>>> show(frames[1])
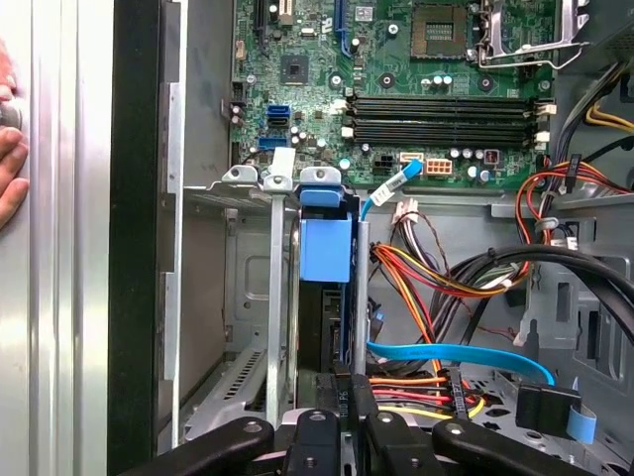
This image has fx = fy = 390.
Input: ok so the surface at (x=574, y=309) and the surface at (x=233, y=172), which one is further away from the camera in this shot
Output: surface at (x=574, y=309)
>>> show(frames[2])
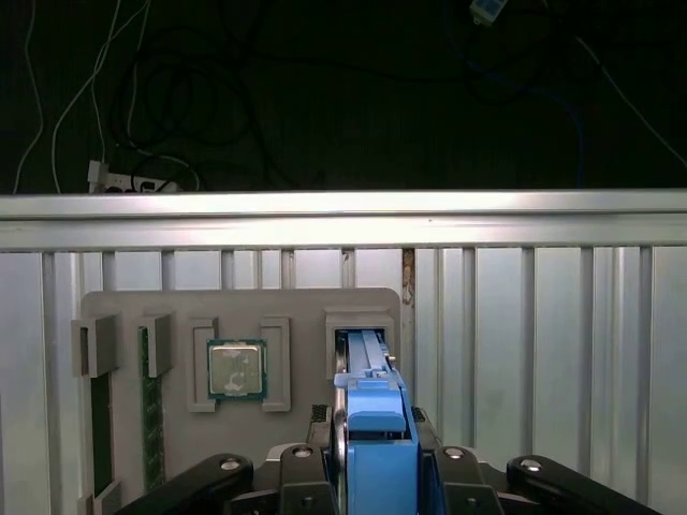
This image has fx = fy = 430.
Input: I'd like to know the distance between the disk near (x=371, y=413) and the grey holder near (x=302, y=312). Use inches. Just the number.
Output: 5.9
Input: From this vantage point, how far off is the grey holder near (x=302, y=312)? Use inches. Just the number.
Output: 10.7
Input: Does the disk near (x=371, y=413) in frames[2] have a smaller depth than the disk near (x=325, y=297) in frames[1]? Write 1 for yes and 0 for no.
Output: 1
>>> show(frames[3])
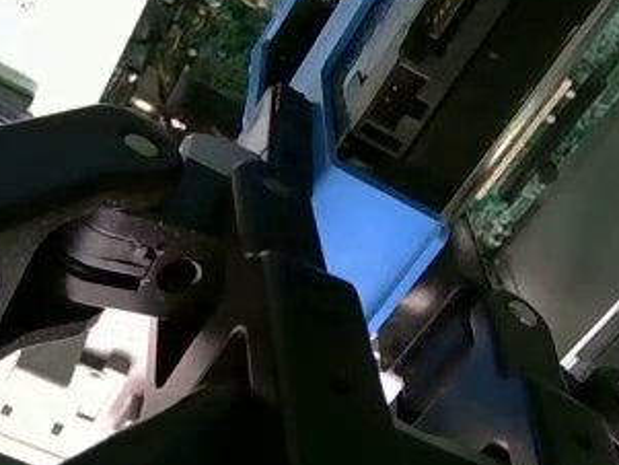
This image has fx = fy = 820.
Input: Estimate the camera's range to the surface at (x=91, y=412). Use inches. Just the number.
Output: 23.0
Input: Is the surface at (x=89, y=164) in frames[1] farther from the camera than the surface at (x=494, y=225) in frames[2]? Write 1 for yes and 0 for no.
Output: 1
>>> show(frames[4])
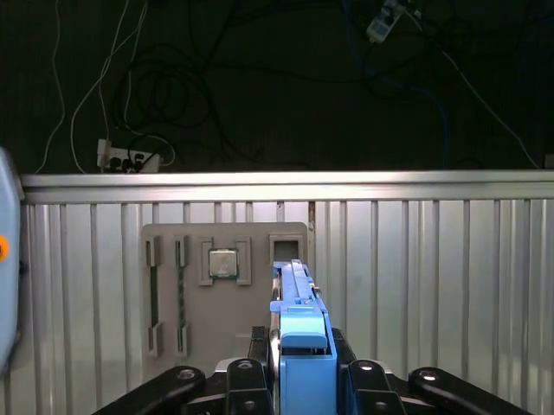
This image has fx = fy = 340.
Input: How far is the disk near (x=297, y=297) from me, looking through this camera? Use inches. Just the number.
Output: 6.8
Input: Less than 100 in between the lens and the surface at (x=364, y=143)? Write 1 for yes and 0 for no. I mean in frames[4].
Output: 1
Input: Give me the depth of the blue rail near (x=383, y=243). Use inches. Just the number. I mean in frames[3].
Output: 5.6
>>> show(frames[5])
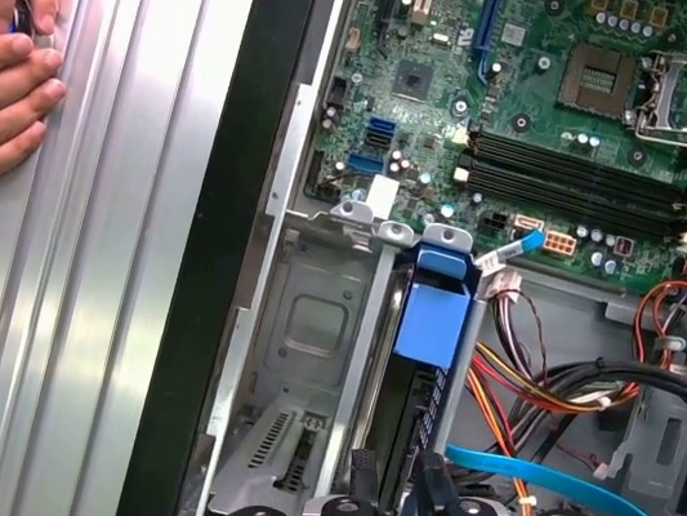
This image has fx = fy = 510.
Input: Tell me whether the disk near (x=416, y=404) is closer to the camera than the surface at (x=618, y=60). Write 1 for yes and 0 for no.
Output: 1
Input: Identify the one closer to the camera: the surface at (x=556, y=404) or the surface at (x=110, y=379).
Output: surface at (x=556, y=404)
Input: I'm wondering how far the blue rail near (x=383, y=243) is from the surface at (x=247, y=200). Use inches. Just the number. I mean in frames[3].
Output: 1.5
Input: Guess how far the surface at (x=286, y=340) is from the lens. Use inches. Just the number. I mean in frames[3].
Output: 3.4
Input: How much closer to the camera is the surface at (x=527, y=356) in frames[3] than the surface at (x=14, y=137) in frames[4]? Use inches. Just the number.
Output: 45.5
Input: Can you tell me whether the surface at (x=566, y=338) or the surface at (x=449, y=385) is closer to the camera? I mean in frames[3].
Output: surface at (x=449, y=385)
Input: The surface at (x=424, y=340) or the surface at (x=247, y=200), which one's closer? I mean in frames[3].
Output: surface at (x=247, y=200)
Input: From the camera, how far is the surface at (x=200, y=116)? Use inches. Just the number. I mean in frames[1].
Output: 9.8
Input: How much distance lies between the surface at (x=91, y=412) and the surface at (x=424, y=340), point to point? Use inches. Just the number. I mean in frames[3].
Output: 19.5
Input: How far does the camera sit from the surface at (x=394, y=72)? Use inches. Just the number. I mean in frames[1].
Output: 11.7
